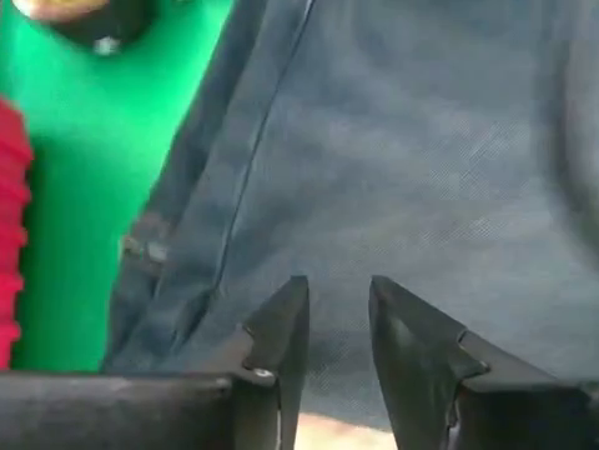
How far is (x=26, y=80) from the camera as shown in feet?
1.12

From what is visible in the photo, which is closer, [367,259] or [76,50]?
[367,259]

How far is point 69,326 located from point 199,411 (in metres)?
0.29

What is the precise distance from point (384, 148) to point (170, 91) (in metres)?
0.18

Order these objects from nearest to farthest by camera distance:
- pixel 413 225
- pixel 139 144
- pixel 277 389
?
pixel 277 389, pixel 413 225, pixel 139 144

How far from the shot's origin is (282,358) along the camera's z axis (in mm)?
64

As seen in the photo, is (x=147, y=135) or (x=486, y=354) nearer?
(x=486, y=354)

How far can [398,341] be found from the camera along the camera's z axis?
7.9cm

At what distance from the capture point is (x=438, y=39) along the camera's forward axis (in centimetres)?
24.4

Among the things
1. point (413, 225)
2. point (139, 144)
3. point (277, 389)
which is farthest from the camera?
point (139, 144)

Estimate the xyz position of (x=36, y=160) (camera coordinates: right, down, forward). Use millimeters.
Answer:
(-210, -51, 317)

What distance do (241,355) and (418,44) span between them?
23.7 centimetres

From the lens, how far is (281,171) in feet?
0.79

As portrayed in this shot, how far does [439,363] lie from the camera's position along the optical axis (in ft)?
0.20

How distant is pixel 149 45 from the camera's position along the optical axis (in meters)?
0.33

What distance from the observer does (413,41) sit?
246 millimetres

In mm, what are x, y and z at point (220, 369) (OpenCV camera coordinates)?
(-12, 22, 60)

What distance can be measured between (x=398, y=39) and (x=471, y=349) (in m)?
0.23

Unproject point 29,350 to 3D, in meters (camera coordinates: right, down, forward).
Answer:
(-0.188, 0.087, 0.275)

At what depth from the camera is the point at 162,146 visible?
30.3cm

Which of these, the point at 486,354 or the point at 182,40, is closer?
the point at 486,354

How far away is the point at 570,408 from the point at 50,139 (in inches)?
14.68

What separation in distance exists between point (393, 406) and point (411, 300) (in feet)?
0.07
